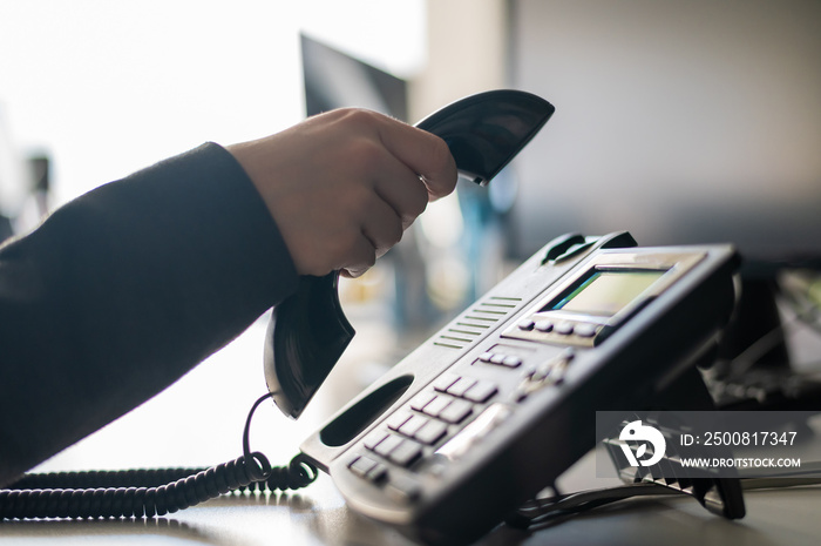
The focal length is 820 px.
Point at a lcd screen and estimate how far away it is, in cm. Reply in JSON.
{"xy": [608, 292], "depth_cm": 36.4}
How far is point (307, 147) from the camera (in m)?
0.403
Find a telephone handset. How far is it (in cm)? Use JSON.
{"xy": [318, 298], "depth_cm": 42.9}
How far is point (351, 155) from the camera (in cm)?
39.9
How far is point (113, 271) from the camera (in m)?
0.367
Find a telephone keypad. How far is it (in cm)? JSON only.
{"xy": [419, 432], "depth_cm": 32.3}
